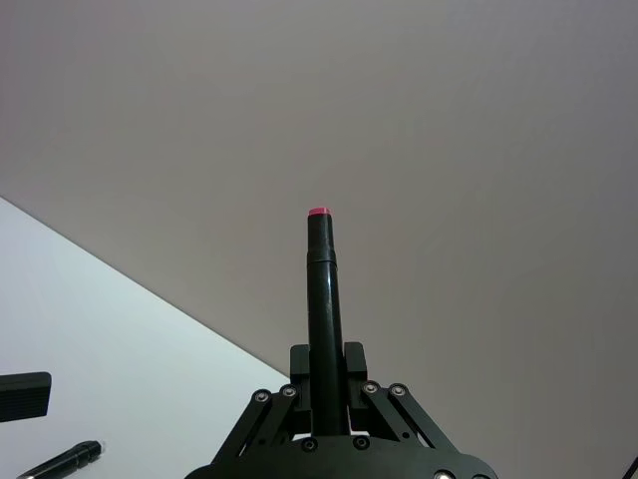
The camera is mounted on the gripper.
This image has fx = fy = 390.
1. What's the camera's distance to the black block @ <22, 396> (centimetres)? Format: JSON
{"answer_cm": 15.2}
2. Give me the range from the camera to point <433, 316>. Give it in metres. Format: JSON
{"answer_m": 0.372}
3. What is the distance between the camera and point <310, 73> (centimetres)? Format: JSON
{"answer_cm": 38.9}
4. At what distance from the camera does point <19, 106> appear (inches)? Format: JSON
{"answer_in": 23.3}
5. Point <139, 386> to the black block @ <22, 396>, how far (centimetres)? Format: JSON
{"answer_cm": 24.5}
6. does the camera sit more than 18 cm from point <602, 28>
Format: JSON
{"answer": true}
